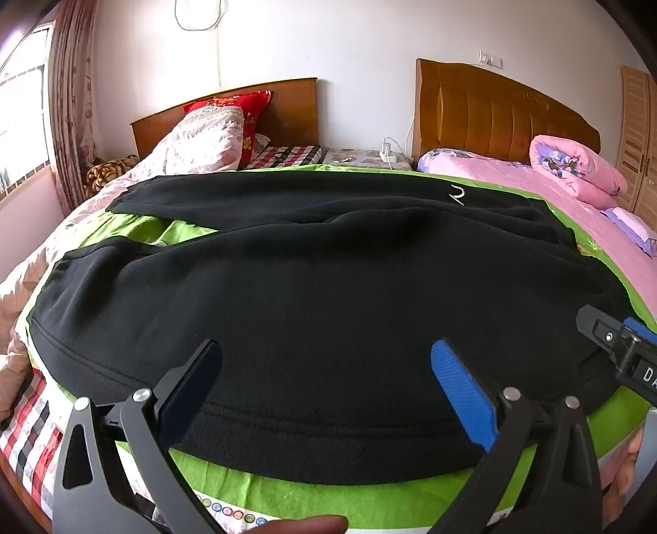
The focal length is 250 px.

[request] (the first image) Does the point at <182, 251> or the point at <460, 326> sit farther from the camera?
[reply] point at <182, 251>
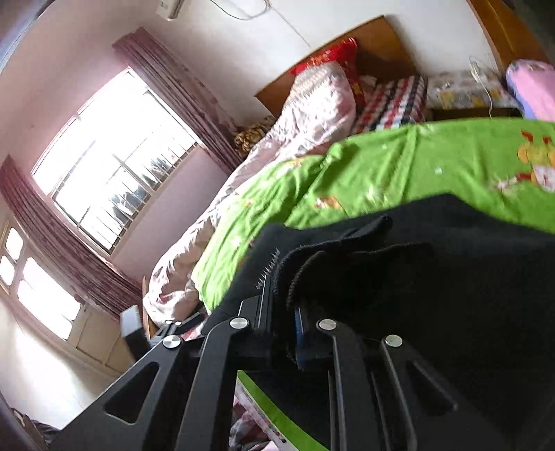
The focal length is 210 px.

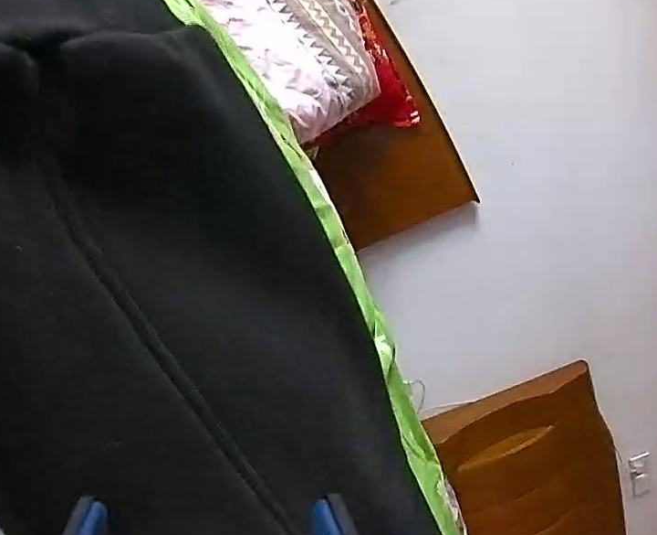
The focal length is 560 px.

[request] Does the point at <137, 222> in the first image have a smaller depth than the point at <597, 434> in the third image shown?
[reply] Yes.
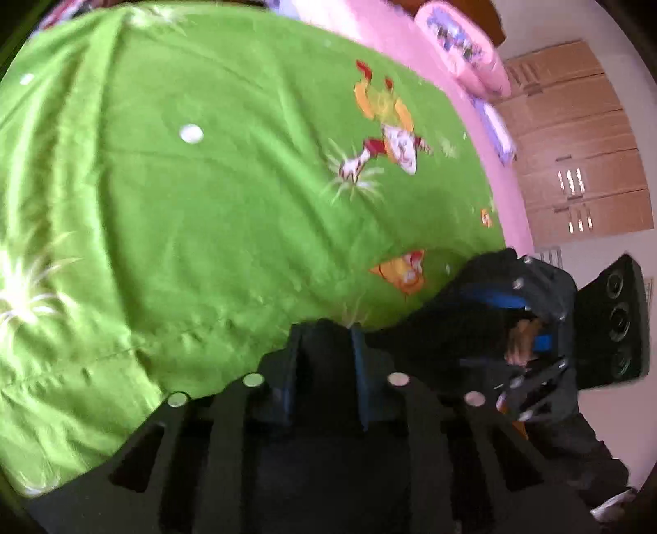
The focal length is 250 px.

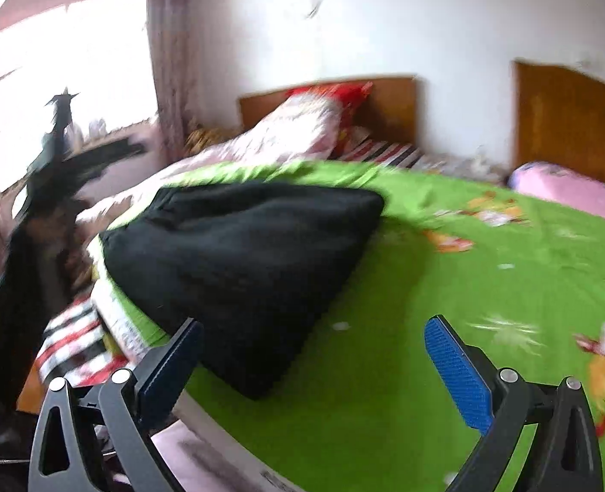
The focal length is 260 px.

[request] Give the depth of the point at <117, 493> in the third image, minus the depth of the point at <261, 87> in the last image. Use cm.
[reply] -176.1
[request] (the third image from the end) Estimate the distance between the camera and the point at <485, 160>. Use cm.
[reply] 168.8
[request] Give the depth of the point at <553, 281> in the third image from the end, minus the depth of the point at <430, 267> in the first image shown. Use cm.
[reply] 151.1
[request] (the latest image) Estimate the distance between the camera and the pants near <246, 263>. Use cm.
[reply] 19.3
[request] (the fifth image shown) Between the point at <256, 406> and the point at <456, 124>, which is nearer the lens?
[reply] point at <256, 406>
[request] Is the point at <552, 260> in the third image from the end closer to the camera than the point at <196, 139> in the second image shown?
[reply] Yes.
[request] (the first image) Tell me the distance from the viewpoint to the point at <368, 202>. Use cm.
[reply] 29.6
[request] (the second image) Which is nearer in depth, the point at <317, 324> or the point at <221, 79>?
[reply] point at <317, 324>
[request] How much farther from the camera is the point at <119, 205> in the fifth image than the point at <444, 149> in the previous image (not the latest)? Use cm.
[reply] 49.2
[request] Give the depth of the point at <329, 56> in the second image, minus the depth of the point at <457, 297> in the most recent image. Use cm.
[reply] 81.3
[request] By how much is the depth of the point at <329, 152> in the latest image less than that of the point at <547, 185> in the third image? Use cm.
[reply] 44.1
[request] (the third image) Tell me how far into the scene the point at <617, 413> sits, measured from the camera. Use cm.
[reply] 177.4
